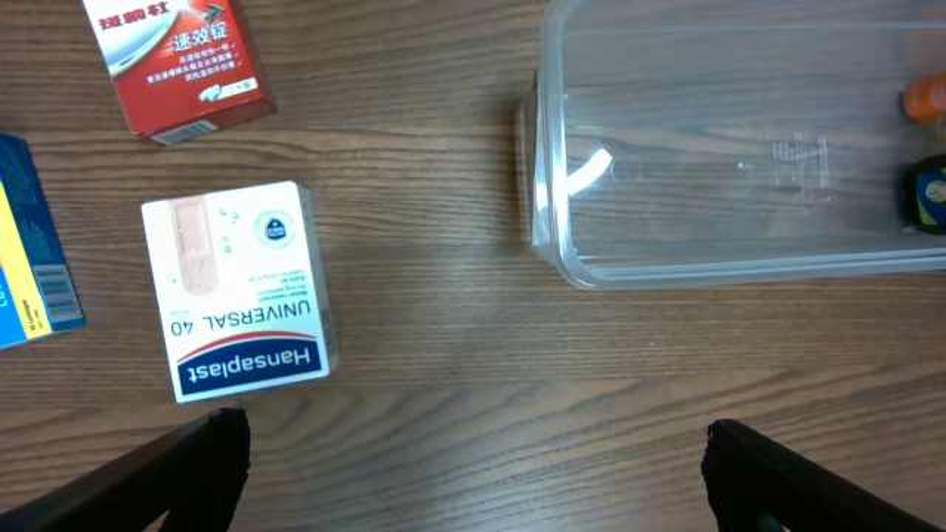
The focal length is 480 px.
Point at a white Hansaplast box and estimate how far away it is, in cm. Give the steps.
Location: (237, 311)
Edges: (223, 192), (258, 390)
Apparent size = √((258 − 223)² + (390 − 192)²) = 201 px
Physical size ≈ 10.7 cm
Distance from the camera = focal length × physical size ÷ apparent size = 480 × 10.7 ÷ 201 = 25.6 cm
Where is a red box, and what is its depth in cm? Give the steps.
Location: (178, 67)
Edges: (112, 79), (246, 33)
Apparent size = √((246 − 112)² + (79 − 33)²) = 142 px
Physical size ≈ 7.4 cm
Distance from the camera = focal length × physical size ÷ apparent size = 480 × 7.4 ÷ 142 = 25.0 cm
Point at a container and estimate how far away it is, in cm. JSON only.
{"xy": [710, 163], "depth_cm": 31.6}
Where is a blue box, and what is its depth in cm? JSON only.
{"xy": [22, 243], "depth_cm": 24.9}
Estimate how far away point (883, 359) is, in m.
0.333
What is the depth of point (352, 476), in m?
0.295
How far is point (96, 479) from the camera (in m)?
0.063
